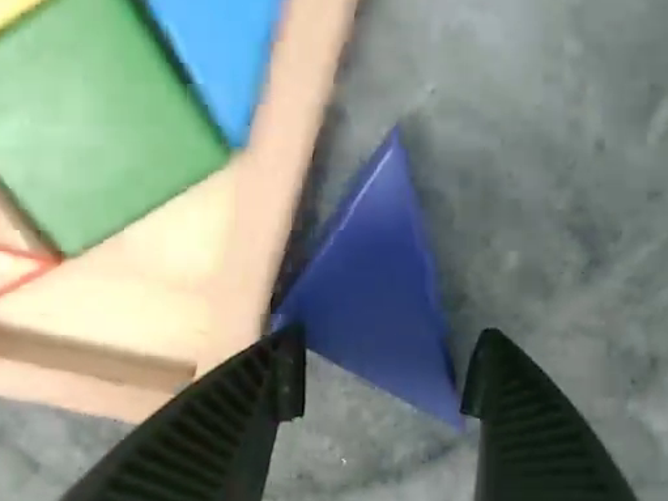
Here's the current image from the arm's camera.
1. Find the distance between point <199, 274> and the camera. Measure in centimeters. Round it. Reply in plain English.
The distance from the camera to point <199, 274> is 12 centimeters.
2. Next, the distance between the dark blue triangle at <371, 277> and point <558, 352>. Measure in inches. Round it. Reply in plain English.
The direct distance between the dark blue triangle at <371, 277> and point <558, 352> works out to 2 inches.
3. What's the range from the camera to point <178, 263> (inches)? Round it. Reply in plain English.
Relative to the camera, point <178, 263> sits at a depth of 5 inches.
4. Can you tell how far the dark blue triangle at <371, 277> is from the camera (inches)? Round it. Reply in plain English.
Along the camera's viewing axis, the dark blue triangle at <371, 277> is 4 inches out.
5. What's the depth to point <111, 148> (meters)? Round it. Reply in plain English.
Seen from the camera, point <111, 148> lies at a depth of 0.10 meters.
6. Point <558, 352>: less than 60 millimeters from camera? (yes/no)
No.
